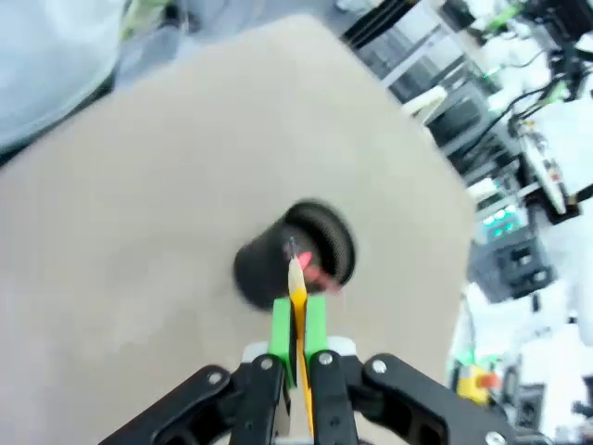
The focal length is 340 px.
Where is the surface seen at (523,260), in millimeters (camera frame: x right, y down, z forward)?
(2004, 278, 2506)

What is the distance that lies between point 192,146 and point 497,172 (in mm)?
2690

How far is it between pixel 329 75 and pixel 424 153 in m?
0.267

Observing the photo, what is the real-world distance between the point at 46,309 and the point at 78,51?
1.078 feet

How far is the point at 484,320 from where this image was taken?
2.405ft

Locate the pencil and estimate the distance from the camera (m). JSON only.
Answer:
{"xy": [298, 298], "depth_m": 0.145}

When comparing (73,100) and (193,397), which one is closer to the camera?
(193,397)

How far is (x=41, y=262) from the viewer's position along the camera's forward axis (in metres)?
0.238

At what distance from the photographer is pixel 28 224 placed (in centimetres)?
24.0

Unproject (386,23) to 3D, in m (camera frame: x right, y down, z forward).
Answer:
(0.677, -1.556, 2.168)

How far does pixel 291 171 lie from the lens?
44.2 centimetres

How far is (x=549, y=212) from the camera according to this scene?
7.458ft

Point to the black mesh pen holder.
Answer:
[277,265]

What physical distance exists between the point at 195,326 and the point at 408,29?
3.876 meters

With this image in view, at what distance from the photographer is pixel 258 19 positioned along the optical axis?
2.140 meters

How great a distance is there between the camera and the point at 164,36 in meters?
1.443

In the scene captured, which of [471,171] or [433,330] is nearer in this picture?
[433,330]

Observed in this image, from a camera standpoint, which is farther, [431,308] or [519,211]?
[519,211]

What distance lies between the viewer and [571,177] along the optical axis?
5.797 feet
